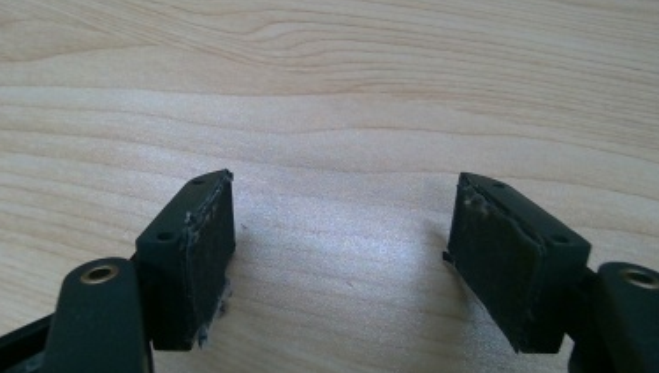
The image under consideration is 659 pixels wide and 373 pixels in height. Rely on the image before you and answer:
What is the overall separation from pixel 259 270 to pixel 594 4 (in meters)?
0.171

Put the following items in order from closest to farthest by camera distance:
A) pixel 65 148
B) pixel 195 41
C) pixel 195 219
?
pixel 195 219, pixel 65 148, pixel 195 41

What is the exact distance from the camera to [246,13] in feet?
0.495

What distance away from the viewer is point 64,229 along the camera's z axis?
4.11 inches

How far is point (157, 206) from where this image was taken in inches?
4.29

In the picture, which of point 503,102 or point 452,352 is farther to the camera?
point 503,102

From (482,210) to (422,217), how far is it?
0.031 metres

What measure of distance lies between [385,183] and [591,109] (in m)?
0.079

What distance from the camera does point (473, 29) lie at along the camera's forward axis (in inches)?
5.96

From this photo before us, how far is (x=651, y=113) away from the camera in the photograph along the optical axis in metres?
0.134

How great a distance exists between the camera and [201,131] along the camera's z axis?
4.83 inches

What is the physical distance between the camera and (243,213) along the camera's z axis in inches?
4.31

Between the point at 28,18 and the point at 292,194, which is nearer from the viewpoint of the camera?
the point at 292,194

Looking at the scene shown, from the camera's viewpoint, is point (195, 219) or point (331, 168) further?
point (331, 168)

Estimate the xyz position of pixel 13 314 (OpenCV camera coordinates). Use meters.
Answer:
(-0.081, 0.032, 0.093)

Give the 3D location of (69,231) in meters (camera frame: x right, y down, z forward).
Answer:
(-0.074, 0.013, 0.104)

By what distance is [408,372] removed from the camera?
0.092 m

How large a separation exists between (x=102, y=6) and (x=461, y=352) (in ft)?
0.584

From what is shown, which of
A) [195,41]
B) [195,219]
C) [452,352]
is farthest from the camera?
[195,41]

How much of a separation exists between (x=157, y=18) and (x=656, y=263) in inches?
7.27

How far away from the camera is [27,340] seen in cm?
6.0

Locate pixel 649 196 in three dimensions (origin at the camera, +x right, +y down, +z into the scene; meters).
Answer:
(0.096, 0.003, 0.118)

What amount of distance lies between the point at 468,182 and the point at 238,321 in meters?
0.065
